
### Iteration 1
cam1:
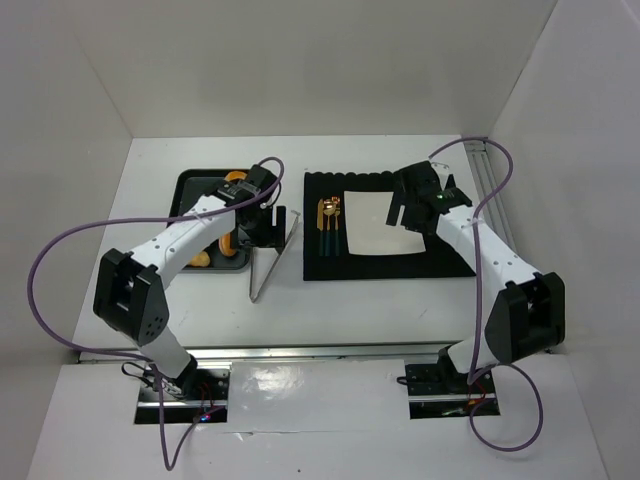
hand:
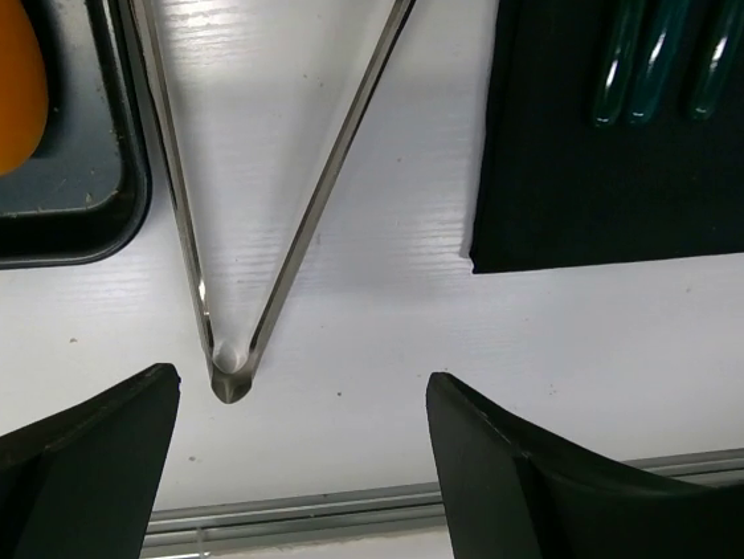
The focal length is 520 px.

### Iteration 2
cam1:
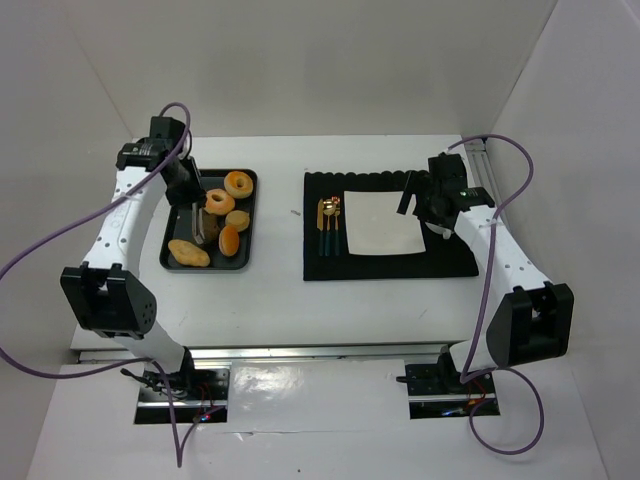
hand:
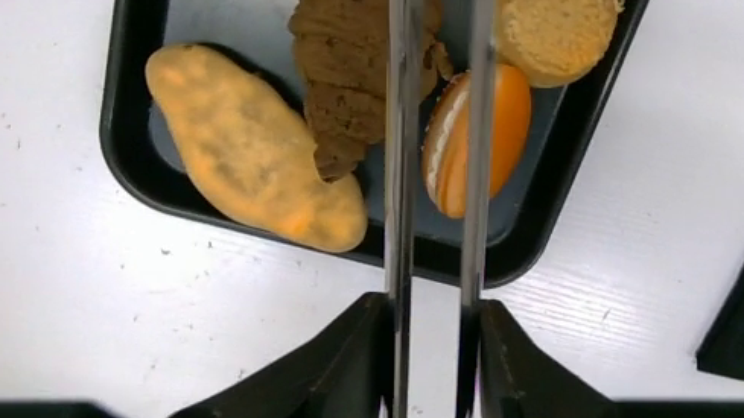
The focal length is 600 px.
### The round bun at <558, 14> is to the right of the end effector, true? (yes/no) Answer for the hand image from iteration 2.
yes


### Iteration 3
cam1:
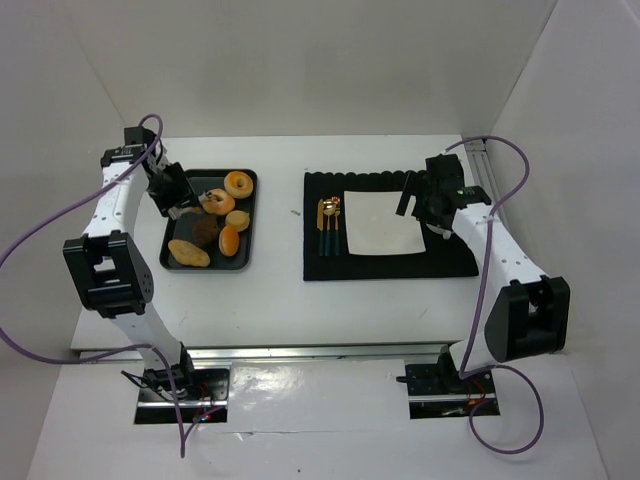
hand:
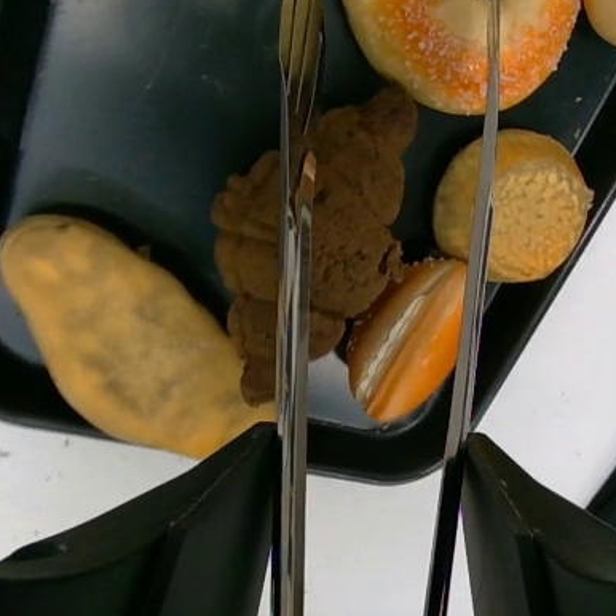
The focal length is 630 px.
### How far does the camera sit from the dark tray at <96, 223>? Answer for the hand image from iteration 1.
The depth of the dark tray at <96, 223> is 9.0 in.

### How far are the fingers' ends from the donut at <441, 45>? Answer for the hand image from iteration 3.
Measured at the fingertips, my distance to the donut at <441, 45> is 5.5 in.

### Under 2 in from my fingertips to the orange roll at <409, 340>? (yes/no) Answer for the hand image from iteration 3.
no

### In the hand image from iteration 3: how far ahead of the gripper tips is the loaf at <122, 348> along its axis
The forward offset of the loaf at <122, 348> from the gripper's fingertips along the gripper's axis is 2.6 in.

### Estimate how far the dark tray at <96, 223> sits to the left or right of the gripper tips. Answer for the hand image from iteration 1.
The off-center distance of the dark tray at <96, 223> from the gripper centerline is 3.7 in left.

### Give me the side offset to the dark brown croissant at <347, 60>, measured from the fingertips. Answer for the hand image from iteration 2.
For the fingers to line up with the dark brown croissant at <347, 60>, the hand should shift 1.6 in left.

